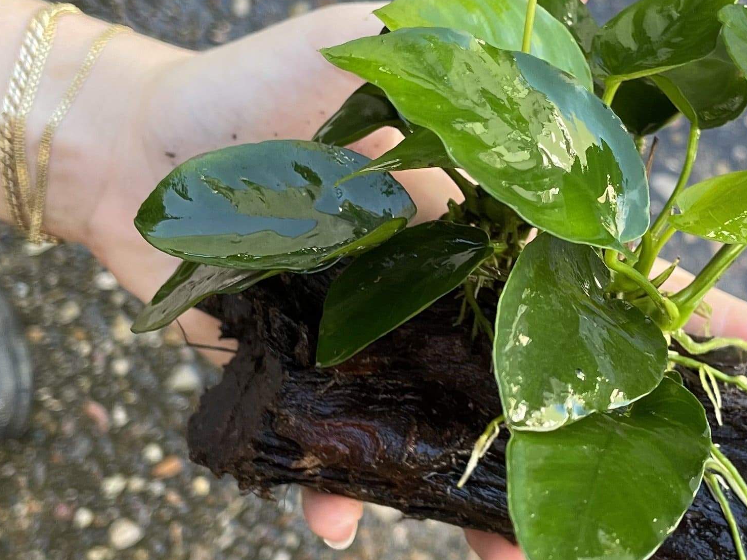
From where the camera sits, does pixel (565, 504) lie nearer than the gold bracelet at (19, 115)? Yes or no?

yes

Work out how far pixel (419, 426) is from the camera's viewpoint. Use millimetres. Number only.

362

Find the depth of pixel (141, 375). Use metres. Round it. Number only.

0.54

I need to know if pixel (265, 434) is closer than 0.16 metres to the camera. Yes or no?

no

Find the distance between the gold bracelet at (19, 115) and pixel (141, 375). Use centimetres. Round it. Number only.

13

